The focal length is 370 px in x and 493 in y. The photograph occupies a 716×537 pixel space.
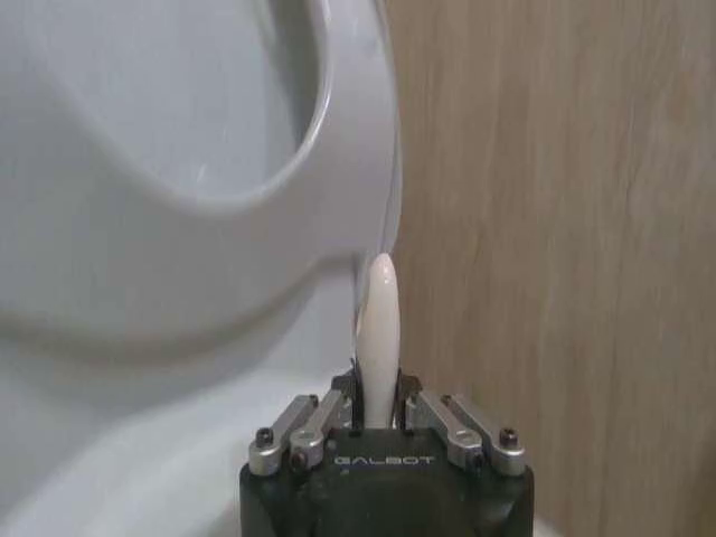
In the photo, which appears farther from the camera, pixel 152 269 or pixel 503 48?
pixel 503 48

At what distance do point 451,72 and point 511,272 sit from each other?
0.257m

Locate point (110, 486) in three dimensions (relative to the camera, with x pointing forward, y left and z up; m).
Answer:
(0.192, 0.131, -0.084)

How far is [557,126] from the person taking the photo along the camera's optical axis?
1.585ft

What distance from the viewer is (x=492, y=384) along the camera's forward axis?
1.793 feet

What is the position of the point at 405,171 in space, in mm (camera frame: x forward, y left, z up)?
(644, -83, 135)

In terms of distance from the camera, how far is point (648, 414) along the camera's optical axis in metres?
0.427

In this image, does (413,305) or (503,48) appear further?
(413,305)

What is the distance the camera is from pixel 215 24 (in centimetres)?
29.2

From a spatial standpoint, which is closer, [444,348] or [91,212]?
[91,212]

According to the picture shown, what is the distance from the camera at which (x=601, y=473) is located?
0.458 m

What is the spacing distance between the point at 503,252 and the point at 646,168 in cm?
18.1

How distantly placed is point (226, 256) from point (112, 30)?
128mm

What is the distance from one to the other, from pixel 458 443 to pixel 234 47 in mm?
287

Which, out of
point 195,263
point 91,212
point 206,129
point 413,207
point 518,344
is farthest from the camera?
point 413,207

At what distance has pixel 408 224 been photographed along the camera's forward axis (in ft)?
2.107

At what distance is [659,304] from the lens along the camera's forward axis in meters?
0.419

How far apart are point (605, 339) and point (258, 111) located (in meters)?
0.453

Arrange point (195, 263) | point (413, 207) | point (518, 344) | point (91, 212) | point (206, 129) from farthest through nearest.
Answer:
point (413, 207), point (518, 344), point (206, 129), point (195, 263), point (91, 212)

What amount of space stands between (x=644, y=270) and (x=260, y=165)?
44.5cm

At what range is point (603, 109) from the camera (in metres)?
0.449

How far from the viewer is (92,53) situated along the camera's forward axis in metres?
0.214

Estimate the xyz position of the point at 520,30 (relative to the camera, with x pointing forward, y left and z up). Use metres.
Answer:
(0.510, -0.230, 0.257)
